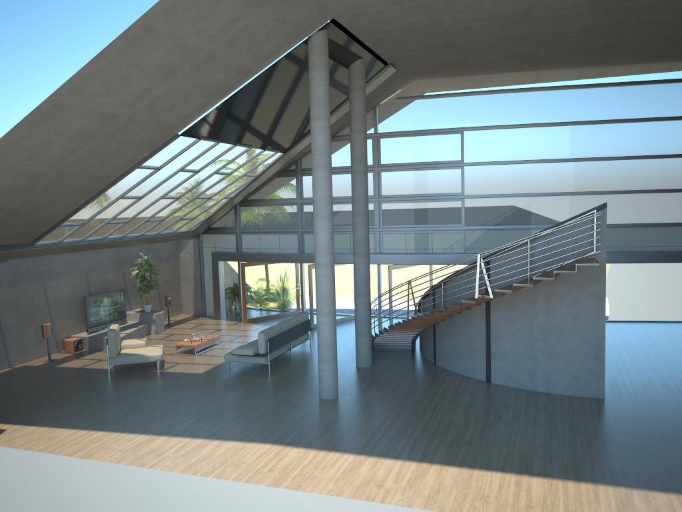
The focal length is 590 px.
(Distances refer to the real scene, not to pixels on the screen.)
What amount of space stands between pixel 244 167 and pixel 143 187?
3.19m

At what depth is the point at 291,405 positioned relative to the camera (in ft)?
36.4

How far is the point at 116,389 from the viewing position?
12447 mm

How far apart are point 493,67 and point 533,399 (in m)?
8.48

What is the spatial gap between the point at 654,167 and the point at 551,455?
1009 cm

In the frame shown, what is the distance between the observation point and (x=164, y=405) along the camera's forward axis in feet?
37.2

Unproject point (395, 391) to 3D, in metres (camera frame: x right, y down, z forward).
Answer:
(1.09, 2.70, 11.75)

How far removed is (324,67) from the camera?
10.9 metres

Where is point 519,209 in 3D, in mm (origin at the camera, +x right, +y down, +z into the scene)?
(4912, -1272, 16225)

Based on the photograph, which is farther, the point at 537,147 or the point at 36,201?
the point at 537,147

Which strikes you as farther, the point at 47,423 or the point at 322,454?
the point at 47,423

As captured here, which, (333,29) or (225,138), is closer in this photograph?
(333,29)

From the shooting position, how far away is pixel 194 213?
58.4 feet

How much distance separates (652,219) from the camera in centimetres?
1569

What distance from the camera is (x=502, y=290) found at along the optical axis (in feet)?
34.5

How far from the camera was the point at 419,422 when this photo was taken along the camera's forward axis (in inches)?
397

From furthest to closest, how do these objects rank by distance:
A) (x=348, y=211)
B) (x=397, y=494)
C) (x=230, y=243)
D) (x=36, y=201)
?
(x=230, y=243)
(x=348, y=211)
(x=36, y=201)
(x=397, y=494)

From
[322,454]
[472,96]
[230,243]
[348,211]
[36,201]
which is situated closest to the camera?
[322,454]

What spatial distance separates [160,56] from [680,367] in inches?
480

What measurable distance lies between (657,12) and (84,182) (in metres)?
11.5

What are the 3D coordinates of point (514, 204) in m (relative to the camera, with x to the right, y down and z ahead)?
(4.77, -1.42, 16.24)

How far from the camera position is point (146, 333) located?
58.0ft

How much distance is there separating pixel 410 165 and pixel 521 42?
16.1 ft
